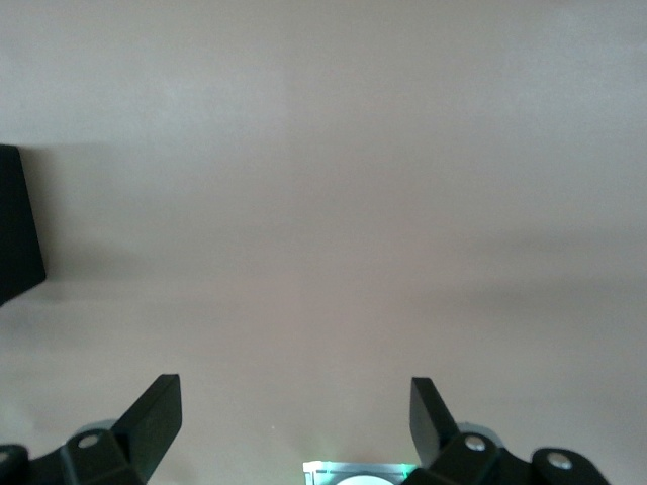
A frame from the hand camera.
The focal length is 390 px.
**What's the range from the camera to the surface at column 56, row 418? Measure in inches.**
27.7

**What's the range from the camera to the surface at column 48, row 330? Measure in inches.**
26.0

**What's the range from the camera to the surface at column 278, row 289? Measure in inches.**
23.8

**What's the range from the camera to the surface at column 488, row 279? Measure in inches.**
22.4

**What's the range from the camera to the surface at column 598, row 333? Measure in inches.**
22.6

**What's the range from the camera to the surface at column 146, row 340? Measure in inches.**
25.5

